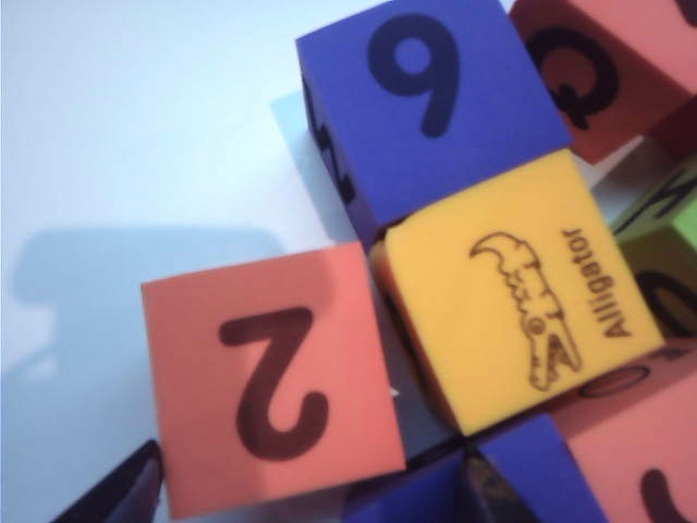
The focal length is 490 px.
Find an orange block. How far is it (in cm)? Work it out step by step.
Location: (277, 409)
Edges: (243, 265), (289, 495)
Span in pixels = √((289 - 243)² + (495 - 265)²) = 235 px
True span ≈ 4.9 cm
Depth = focal length × true span / span in pixels = 490 × 4.9 / 235 = 10.2 cm
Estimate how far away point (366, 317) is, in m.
0.109
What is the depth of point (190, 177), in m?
0.166
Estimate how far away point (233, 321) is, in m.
0.107
